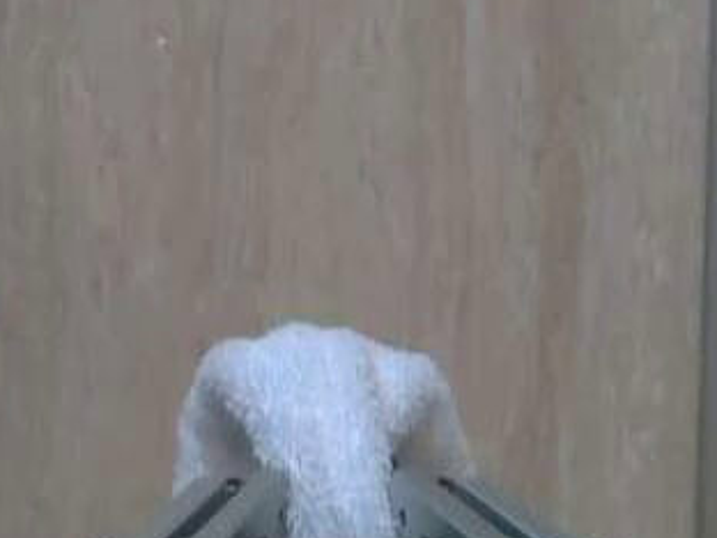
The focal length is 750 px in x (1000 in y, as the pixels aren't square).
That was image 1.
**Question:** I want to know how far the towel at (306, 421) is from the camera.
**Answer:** 0.179 m

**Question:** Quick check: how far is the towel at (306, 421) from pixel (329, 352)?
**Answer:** 0.018 m

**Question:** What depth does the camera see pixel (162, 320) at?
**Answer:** 0.343 m

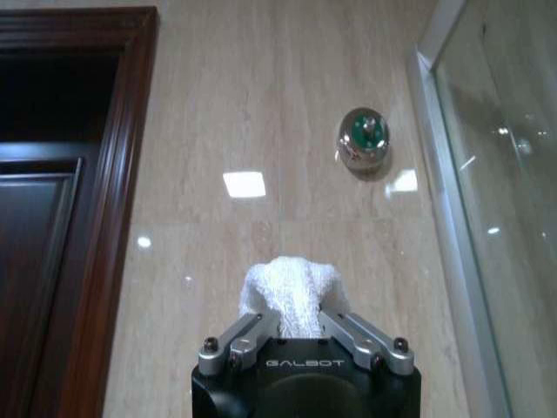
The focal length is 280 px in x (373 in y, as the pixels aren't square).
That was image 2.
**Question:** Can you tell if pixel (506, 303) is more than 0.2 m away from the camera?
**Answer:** Yes

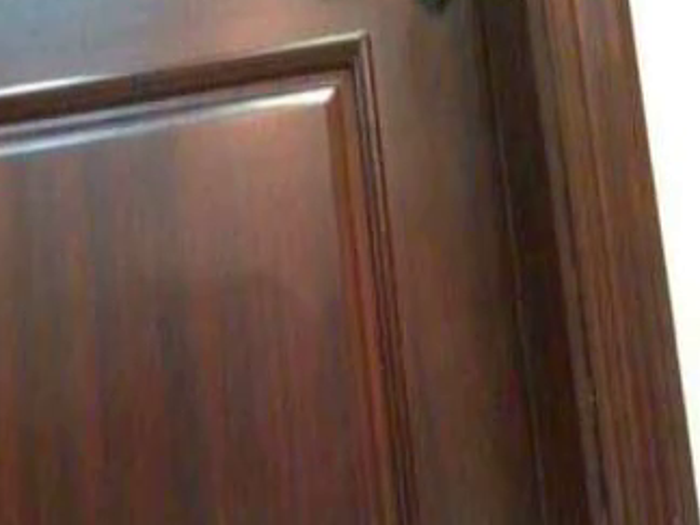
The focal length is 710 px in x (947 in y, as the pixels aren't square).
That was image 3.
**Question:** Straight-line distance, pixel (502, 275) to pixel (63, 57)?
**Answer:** 0.448 m

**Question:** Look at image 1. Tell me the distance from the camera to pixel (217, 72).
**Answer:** 0.349 m

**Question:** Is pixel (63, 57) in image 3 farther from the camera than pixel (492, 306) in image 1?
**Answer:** Yes

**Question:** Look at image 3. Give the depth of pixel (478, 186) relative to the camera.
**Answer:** 0.695 m

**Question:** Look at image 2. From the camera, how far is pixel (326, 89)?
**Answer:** 0.542 m

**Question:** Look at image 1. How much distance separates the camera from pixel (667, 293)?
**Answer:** 0.402 m

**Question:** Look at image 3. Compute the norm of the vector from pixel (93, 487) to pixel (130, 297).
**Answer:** 0.137 m

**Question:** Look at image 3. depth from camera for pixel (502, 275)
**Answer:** 0.678 m

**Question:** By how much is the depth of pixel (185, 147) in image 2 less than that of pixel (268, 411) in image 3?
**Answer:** 0.141 m

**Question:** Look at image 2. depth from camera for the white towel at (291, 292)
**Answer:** 0.172 m

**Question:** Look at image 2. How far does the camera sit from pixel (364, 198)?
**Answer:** 0.474 m

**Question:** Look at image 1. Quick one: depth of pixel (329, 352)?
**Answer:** 0.193 m

